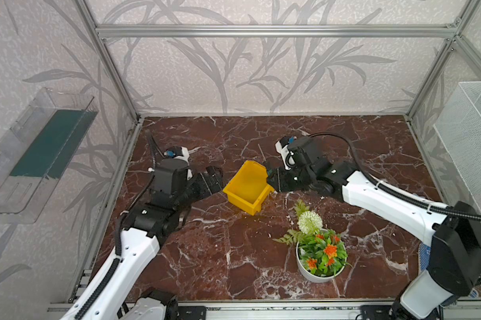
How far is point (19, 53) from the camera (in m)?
0.689
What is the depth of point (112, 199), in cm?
101.1
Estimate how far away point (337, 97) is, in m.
1.219
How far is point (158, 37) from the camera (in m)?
1.005
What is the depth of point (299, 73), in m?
1.128
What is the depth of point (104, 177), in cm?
105.1
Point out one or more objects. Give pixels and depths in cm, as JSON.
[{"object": "potted artificial flowers", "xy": [322, 252], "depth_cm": 68.5}]
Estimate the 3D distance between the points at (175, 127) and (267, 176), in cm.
54.2
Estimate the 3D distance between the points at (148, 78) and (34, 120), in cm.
46.1
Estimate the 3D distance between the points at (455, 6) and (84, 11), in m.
1.163
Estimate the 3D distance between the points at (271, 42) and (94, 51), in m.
0.608
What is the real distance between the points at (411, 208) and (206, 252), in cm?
60.5
